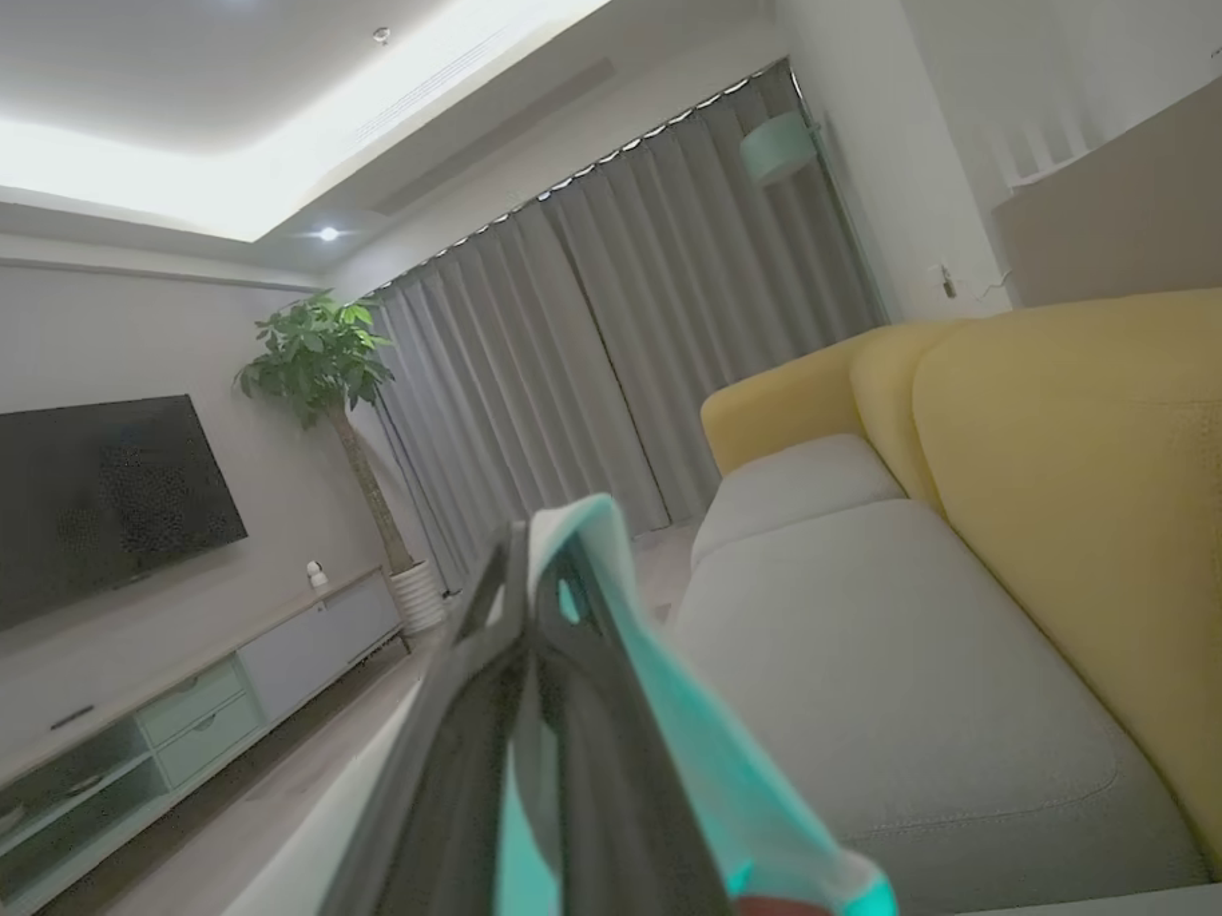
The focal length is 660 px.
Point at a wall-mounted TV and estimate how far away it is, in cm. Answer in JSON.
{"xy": [58, 506], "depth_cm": 241.7}
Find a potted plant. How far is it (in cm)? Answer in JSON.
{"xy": [313, 353], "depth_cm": 356.4}
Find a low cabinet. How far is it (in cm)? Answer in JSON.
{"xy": [206, 732], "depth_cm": 232.5}
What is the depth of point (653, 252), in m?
3.733
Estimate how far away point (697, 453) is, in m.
3.872
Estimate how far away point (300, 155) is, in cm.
332.4
